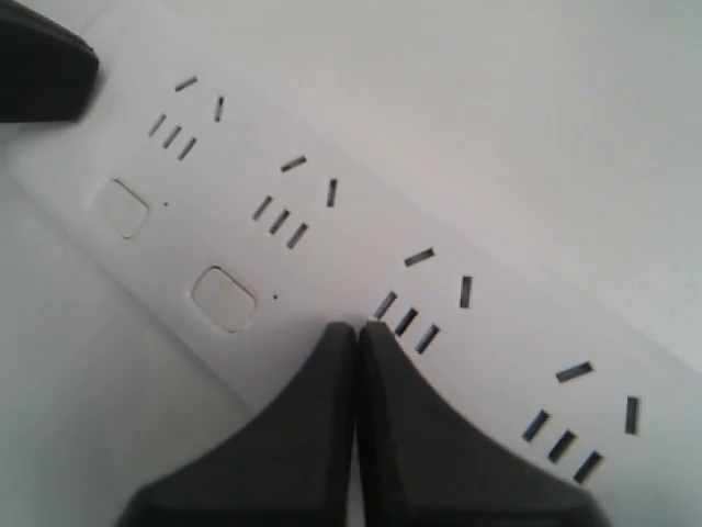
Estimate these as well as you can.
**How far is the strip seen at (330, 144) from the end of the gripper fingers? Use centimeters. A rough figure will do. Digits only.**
6

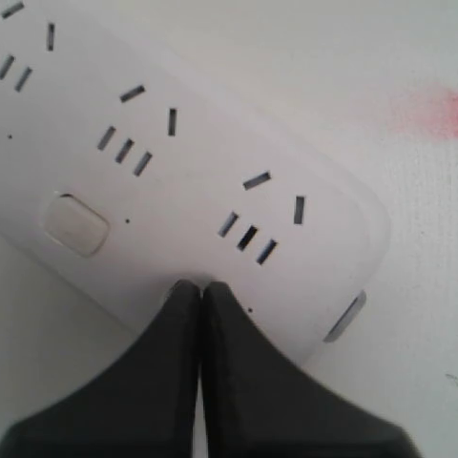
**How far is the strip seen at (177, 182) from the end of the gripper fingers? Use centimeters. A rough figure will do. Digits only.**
4

